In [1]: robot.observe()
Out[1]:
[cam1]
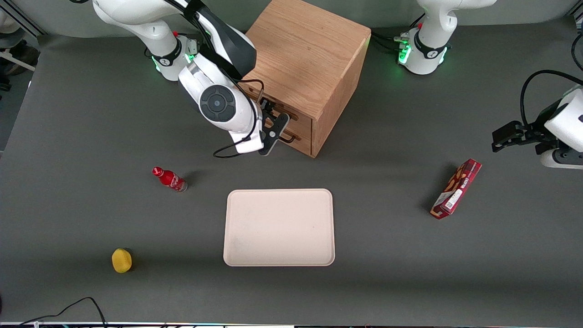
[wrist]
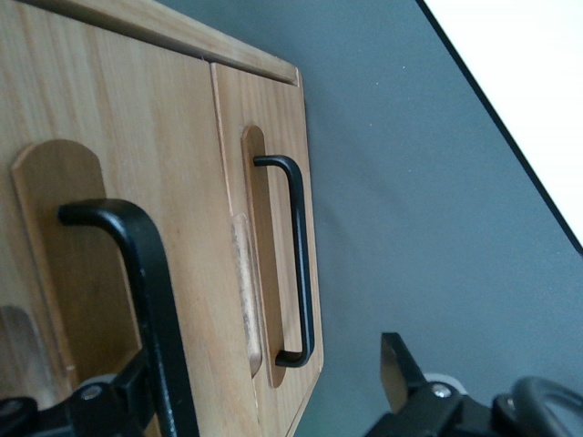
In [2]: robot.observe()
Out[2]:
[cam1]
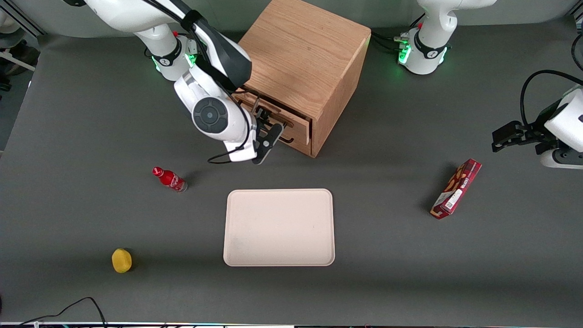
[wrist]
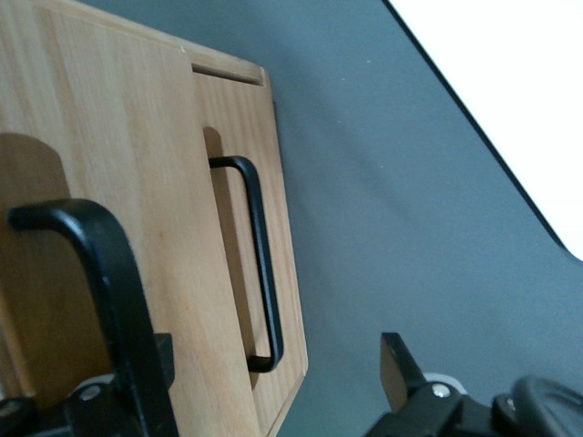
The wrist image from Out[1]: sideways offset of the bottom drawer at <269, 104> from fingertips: 1.2 cm left
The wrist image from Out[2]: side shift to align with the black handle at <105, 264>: 4.0 cm left
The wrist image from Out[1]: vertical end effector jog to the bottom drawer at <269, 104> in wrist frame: 12.8 cm up
